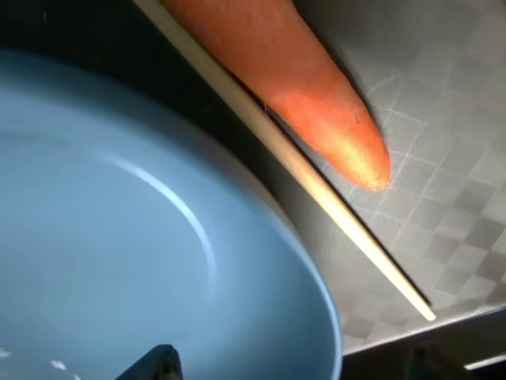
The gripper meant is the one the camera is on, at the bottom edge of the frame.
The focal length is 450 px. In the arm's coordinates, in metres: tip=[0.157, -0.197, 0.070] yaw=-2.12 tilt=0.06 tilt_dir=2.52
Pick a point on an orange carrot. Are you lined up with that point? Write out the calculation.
Orange carrot: at (312, 89)
Spot straight below the gripper: (293, 192)
Offset right in the picture ≈ 0.005 m
Offset up in the picture ≈ 0.042 m
Picture right, in the arm's axes = (cos(yaw), sin(yaw)) = (cos(-2.12), sin(-2.12)) = (-0.522, -0.853)
Picture up, in the arm's axes = (-sin(yaw), cos(yaw)) = (0.853, -0.522)
Move = offset right × picture right + offset up × picture up = 0.005 × (-0.522, -0.853) + 0.042 × (0.853, -0.522) = (0.033, -0.026) m
Target = tip + move = (0.157, -0.197) + (0.033, -0.026) = (0.190, -0.223) m
Length of the move = √(0.033² + (-0.026)²) = 0.042 m
Lined up (within 0.02 m)? 0.042 ≥ 0.02, so no
